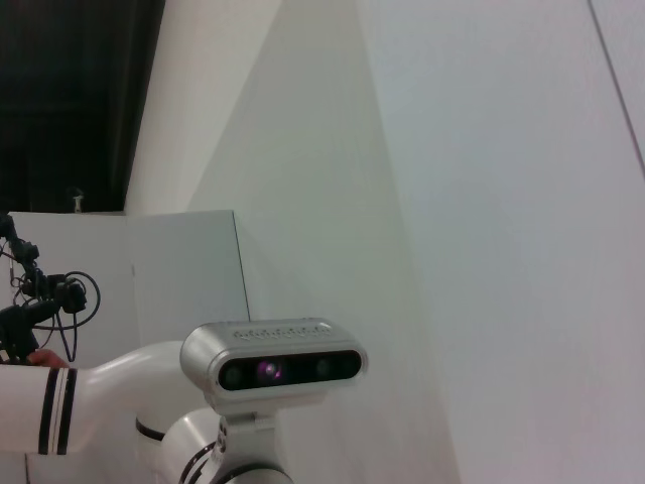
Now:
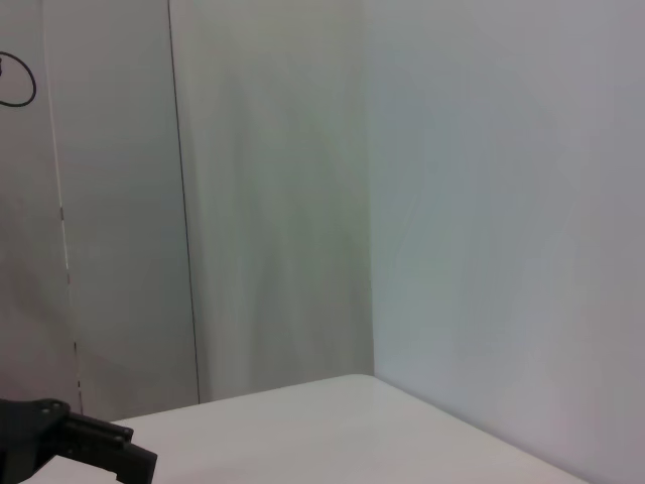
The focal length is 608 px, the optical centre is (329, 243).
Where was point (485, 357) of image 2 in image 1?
out of view
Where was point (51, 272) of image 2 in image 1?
out of view
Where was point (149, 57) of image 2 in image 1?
[235, 307]
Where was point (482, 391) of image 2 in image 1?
out of view
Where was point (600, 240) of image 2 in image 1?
out of view
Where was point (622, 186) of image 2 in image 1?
out of view
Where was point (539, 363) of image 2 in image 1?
out of view
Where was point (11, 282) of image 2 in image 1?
out of view
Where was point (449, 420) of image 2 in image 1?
out of view
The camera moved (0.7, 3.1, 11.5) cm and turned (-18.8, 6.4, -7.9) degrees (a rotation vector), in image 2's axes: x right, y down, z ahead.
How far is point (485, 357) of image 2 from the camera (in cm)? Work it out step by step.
Match in image 1: out of view, so can't triangulate
Depth by eye ≈ 59.3 cm
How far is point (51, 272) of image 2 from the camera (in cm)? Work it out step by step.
Match in image 1: out of view, so can't triangulate
Depth by eye ≈ 156.0 cm
